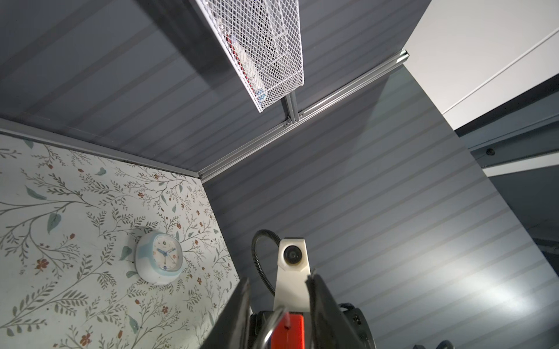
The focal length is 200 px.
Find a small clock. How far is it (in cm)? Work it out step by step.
Pixel: (158, 249)
Edge pixels: (135, 255), (182, 261)
Apparent span = sqrt((182 - 135)^2 + (261 - 255)^2) = 47 px
Real span ≈ 9.8 cm
Distance = focal length * real span / apparent span = 200 * 9.8 / 47 = 41.7 cm
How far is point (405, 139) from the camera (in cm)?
73.7
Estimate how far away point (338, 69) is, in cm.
65.7
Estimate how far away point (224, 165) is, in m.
0.84
